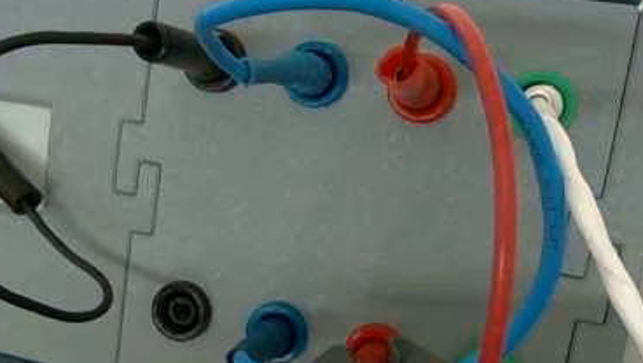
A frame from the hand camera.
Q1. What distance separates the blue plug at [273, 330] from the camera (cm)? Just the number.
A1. 16

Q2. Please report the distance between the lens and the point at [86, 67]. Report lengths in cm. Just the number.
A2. 17

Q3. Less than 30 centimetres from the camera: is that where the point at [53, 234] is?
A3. Yep

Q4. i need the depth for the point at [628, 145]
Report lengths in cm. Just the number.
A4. 14

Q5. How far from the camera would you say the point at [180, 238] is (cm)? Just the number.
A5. 17

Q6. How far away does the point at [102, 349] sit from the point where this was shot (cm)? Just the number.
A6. 17

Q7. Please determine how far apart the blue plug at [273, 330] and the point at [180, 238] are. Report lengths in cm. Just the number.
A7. 3

